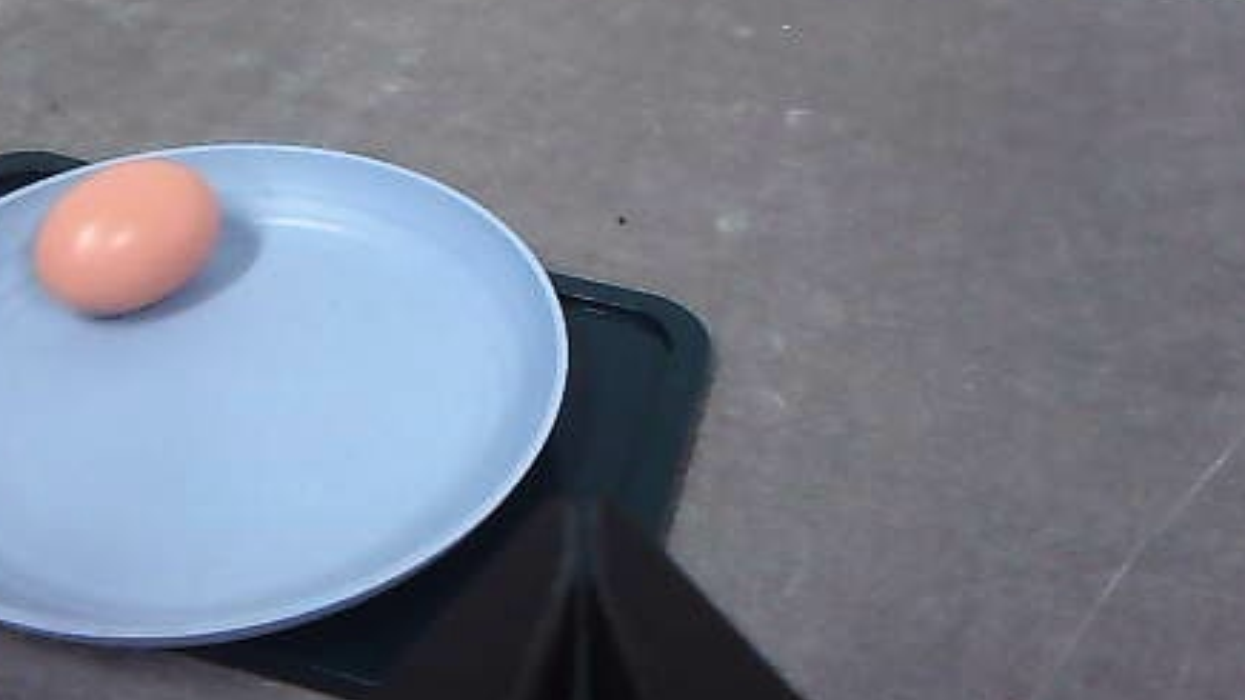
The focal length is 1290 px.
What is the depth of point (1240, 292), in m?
0.47
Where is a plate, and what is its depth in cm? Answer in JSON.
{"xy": [224, 461], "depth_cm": 36.1}
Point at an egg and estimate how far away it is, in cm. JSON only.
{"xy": [135, 230], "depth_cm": 38.5}
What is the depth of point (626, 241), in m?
0.47
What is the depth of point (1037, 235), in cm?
48.8
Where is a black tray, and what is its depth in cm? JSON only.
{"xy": [618, 447], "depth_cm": 38.2}
